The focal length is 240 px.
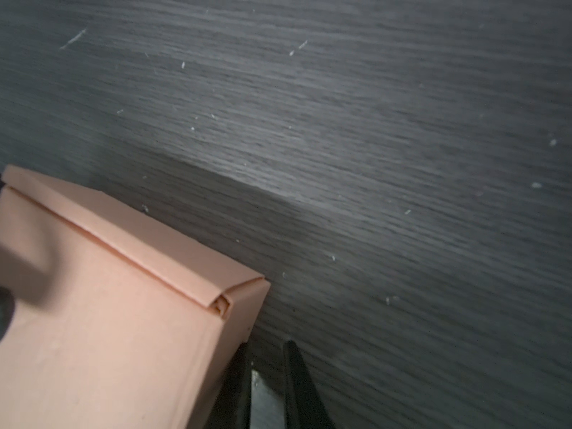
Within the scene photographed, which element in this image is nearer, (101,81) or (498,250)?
(498,250)

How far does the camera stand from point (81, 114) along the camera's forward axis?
0.13 m

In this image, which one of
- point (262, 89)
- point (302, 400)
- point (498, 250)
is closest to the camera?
point (302, 400)

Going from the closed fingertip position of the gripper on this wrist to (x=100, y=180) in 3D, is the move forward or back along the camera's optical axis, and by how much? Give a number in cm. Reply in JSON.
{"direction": "forward", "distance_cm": 3.0}

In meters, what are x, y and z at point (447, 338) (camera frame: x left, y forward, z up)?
(-0.056, 0.088, -0.041)

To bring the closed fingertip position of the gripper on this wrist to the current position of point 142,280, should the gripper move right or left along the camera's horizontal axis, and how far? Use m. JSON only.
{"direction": "left", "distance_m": 0.034}

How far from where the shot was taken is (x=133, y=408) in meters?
0.07

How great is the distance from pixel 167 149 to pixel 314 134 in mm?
73

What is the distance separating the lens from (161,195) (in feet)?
0.38

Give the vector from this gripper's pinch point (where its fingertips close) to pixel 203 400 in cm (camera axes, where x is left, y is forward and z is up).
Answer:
(1.6, -2.4, -0.1)

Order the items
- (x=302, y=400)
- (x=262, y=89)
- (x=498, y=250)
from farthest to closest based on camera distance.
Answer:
(x=262, y=89)
(x=498, y=250)
(x=302, y=400)

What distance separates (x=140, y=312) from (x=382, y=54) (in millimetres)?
124

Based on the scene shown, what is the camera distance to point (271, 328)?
100mm

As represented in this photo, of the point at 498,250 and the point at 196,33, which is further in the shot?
the point at 196,33

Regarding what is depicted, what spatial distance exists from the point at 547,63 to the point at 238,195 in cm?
11.9

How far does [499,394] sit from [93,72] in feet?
0.75

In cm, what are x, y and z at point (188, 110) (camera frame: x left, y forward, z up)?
(4.9, 11.6, 4.8)

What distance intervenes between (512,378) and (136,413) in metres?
0.12

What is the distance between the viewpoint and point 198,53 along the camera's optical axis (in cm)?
11.7

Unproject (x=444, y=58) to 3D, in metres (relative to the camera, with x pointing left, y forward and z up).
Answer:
(-0.059, 0.096, 0.055)

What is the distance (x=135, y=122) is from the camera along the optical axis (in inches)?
4.79

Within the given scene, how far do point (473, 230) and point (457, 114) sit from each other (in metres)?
0.04

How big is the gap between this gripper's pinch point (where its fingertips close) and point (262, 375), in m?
0.01

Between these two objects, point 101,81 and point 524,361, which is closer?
point 524,361

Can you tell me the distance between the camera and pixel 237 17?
11.4 cm

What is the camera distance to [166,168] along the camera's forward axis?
0.381ft

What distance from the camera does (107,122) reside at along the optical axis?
12.5cm
